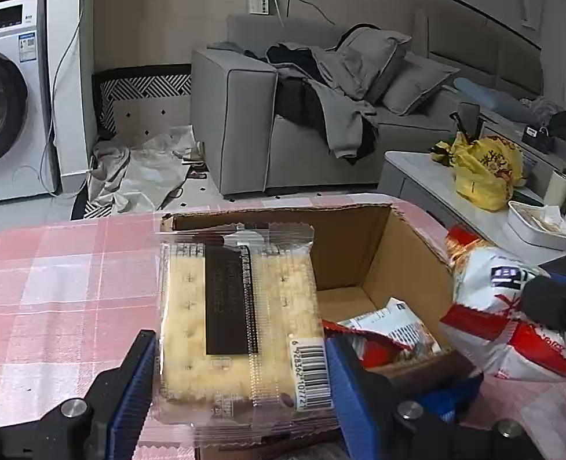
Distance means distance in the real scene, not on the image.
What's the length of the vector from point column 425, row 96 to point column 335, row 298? approx. 6.7 feet
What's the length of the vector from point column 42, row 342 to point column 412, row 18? approx. 10.2 feet
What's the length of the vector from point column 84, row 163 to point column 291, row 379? approx. 6.5 feet
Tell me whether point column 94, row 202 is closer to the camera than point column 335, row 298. no
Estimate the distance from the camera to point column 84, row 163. approx. 5.6 feet
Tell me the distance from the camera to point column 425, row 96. approx. 6.7 feet
